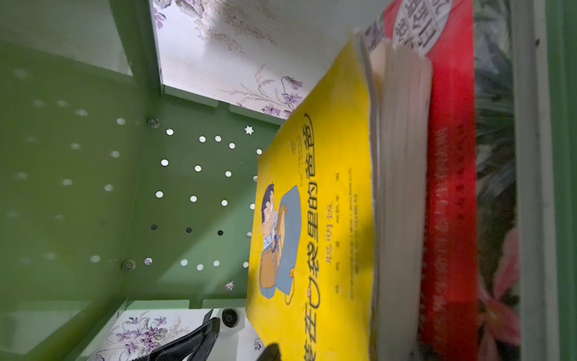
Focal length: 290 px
> What is the depth value of the point at (x=486, y=64) (centimetres)?
8 cm.
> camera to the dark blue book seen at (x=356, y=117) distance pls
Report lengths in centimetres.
Dark blue book not found.
